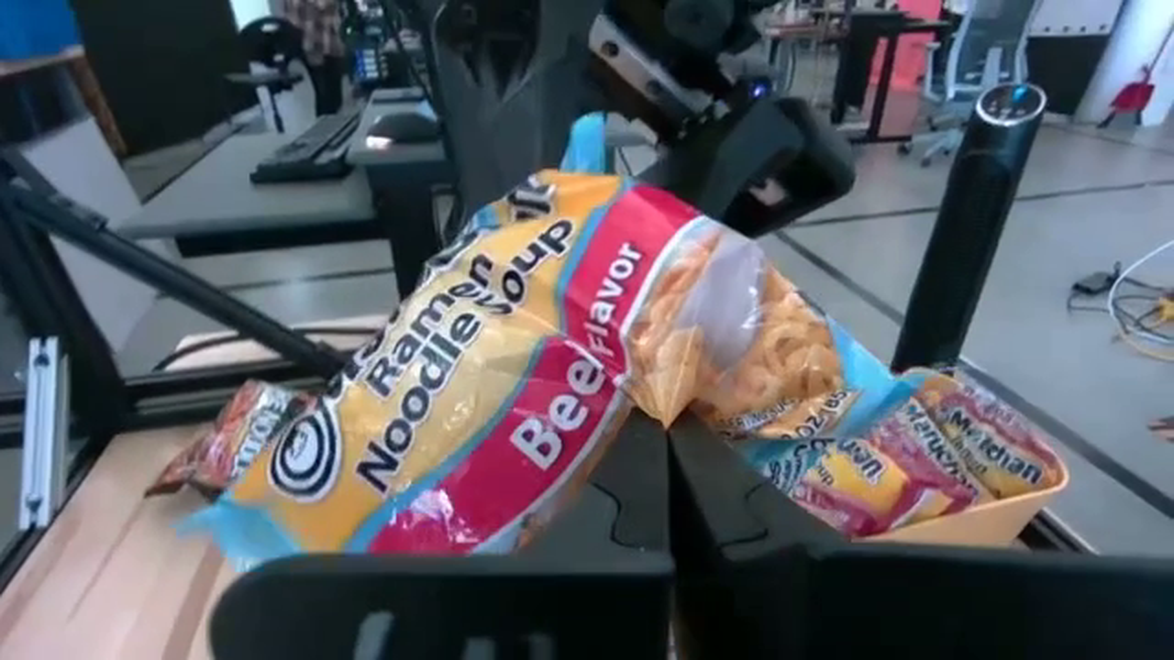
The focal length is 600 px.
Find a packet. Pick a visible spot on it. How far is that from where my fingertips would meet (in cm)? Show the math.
Where the fingertips would meet: pixel (651, 435), depth ≈ 10.9 cm
Packet: pixel (1009, 459), depth ≈ 41.2 cm
Forward = object depth − fingertip depth = 41.2 − 10.9 = 30.3 cm
Right of the fingertips ≈ 28.1 cm
Down from the fingertips ≈ 6.9 cm
Straight-line distance = √(forward² + right² + down²) = √(30.3² + 28.1² + 6.9²) = 41.9 cm
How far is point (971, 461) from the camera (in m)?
0.426
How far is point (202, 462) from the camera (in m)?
0.461
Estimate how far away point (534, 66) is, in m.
0.179
